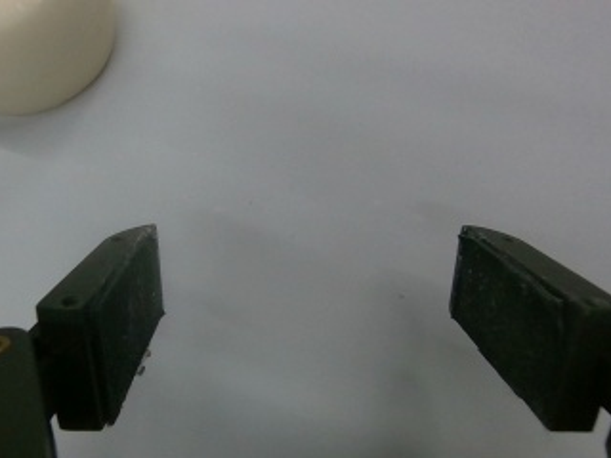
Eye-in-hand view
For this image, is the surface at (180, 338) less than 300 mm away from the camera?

yep

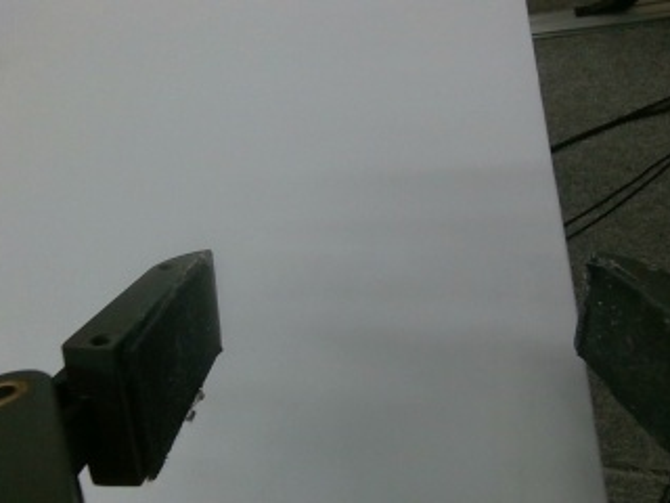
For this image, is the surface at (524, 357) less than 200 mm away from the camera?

yep

